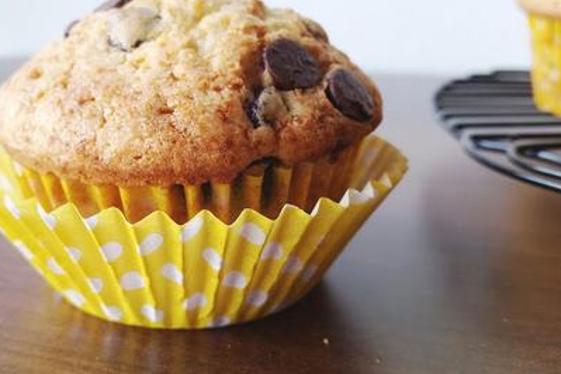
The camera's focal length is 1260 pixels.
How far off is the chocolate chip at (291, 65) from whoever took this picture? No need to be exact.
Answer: about 22 cm
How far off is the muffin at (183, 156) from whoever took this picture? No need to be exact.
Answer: about 21 cm
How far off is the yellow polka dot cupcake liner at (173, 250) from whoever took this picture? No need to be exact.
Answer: about 21 cm
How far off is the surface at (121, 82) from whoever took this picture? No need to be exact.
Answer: about 21 cm
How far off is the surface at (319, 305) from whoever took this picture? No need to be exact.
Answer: about 22 cm
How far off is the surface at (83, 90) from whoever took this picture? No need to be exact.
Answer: about 21 cm
